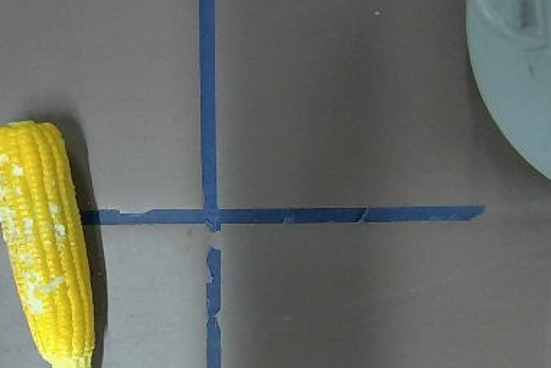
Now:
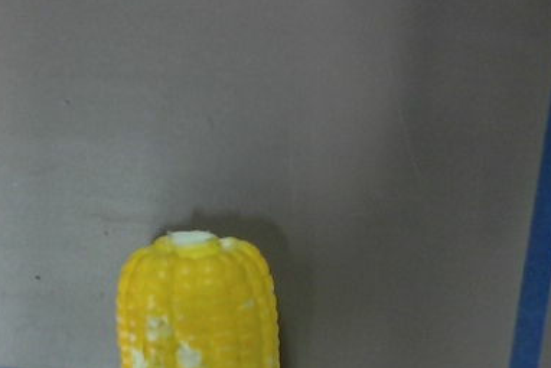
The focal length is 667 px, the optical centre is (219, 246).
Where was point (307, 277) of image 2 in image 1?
[92, 145]
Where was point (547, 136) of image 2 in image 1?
[200, 60]
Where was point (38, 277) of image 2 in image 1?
out of view
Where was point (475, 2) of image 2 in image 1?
out of view
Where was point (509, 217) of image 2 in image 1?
[188, 103]
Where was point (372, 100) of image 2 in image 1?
[111, 50]
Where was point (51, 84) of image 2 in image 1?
out of view
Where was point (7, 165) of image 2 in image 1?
out of view
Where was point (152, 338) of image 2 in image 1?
out of view
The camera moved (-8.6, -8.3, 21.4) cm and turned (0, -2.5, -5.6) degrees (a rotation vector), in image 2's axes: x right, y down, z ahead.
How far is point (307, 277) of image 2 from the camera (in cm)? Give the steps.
Match in image 1: (92, 145)
Lens distortion: small
Without the rotation = (92, 145) rotated by (0, 2.5, 5.6) degrees = (132, 135)
Parallax in x = 132 - 307 = -175 px
Pixels from centre = 132 - 219 = -87 px
Depth = (focal length × move right - pixels from centre × move ahead) / parallax = (667 × (-8.6) - (-87) × 21.4) / (-175) = (-5736.2 - (-1861.8)) / (-175) = -3874.4 / (-175) = 22.1 cm
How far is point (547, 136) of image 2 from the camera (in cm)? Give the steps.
Match in image 1: (200, 60)
Lens distortion: small
Without the rotation = (200, 60) rotated by (0, 2.5, 5.6) degrees = (247, 60)
Parallax in x = 247 - 547 = -300 px
Pixels from centre = 247 - 219 = 28 px
Depth = (focal length × move right - pixels from centre × move ahead) / parallax = (667 × (-8.6) - 28 × 21.4) / (-300) = (-5736.2 - 599.2) / (-300) = -6335.4 / (-300) = 21.1 cm
